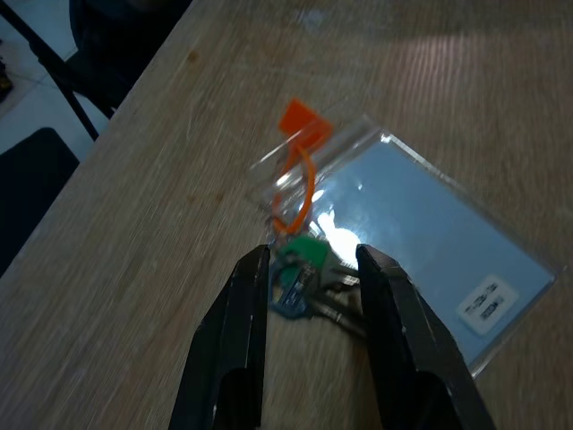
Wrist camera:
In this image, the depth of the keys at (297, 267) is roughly 122 millimeters.
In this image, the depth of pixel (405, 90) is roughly 161 millimeters.
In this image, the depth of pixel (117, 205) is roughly 150 millimeters.
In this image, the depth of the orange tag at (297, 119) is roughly 160 millimeters.
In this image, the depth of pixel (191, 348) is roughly 74 millimeters.
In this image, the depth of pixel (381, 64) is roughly 171 millimeters.
